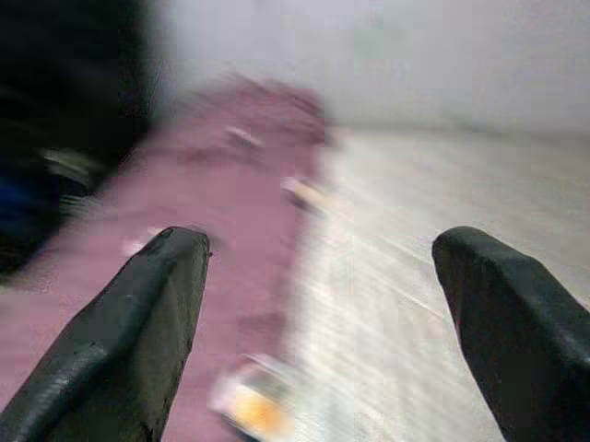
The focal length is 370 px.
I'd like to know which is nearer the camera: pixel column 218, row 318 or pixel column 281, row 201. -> pixel column 218, row 318
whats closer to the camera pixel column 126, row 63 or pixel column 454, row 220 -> pixel column 454, row 220
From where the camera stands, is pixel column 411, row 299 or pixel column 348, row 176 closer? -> pixel column 411, row 299
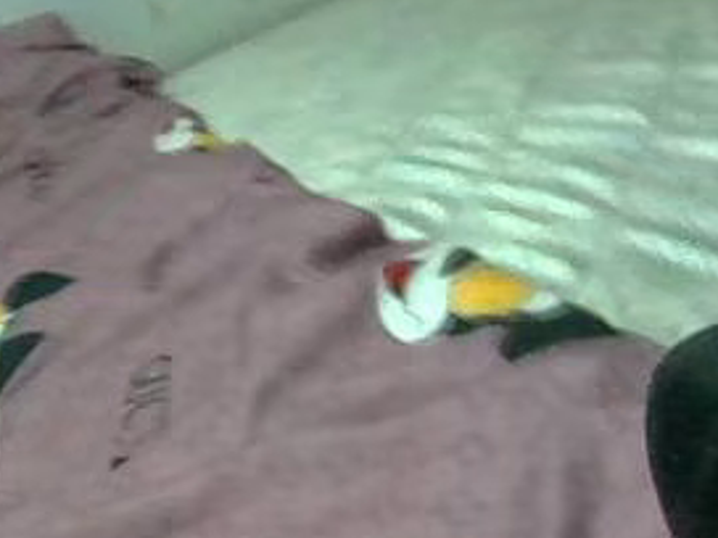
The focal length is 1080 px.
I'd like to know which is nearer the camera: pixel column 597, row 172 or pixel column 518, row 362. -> pixel column 518, row 362
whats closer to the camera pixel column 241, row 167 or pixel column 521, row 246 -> pixel column 521, row 246
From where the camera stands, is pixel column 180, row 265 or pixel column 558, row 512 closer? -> pixel column 558, row 512
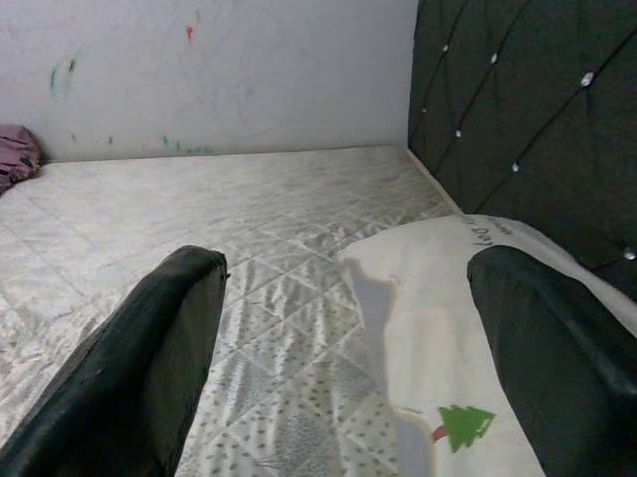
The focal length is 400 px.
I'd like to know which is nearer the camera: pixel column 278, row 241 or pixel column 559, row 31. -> pixel column 559, row 31
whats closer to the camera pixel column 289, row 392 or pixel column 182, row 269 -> pixel column 182, row 269
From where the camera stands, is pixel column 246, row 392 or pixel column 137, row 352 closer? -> pixel column 137, row 352
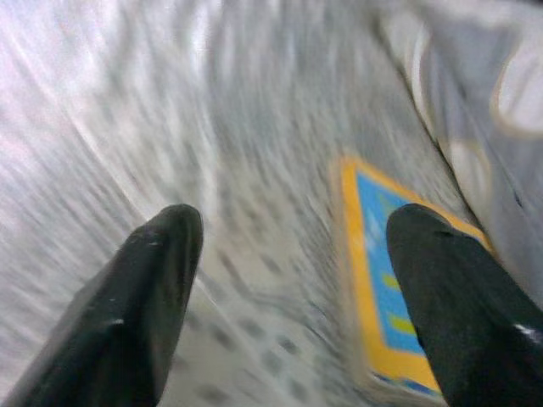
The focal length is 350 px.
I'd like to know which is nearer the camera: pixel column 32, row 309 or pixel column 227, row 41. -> pixel column 32, row 309
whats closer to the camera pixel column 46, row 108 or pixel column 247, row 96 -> pixel column 46, row 108
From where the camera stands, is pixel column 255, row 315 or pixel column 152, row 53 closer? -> pixel column 255, row 315
